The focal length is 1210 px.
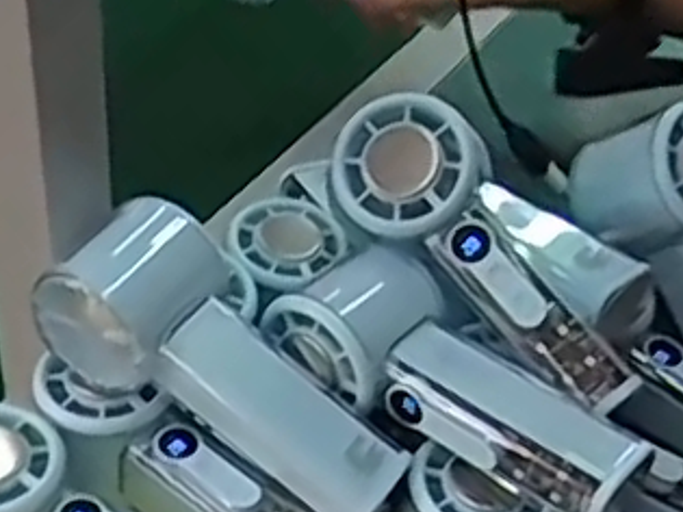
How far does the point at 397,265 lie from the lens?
1.654ft

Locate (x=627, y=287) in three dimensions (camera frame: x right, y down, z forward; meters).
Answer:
(0.121, 0.014, 0.522)

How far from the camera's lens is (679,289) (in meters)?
0.554

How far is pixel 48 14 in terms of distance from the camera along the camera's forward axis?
411 mm

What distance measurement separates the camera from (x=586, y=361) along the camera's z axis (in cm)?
47.9

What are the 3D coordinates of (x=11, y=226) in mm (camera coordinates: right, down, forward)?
(-129, -12, 471)

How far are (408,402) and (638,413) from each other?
0.426 feet

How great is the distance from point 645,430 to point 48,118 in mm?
292

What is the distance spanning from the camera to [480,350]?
1.578ft

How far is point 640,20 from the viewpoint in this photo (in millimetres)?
703

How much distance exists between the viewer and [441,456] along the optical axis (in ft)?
1.544

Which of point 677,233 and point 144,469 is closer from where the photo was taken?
point 144,469

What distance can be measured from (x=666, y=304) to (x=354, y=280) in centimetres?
14.9

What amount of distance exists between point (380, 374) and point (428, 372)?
18mm

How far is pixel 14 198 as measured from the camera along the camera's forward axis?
18.13 inches

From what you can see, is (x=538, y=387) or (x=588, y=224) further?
(x=588, y=224)

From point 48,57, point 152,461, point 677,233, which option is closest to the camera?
point 48,57

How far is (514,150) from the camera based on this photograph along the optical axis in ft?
2.225

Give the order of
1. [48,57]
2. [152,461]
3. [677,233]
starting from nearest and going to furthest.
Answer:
[48,57]
[152,461]
[677,233]

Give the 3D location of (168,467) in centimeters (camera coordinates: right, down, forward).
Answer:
(-6.8, 8.3, 46.7)

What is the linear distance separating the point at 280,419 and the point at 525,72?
1.196 feet

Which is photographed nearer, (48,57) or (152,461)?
(48,57)

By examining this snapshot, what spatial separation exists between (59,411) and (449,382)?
152 mm
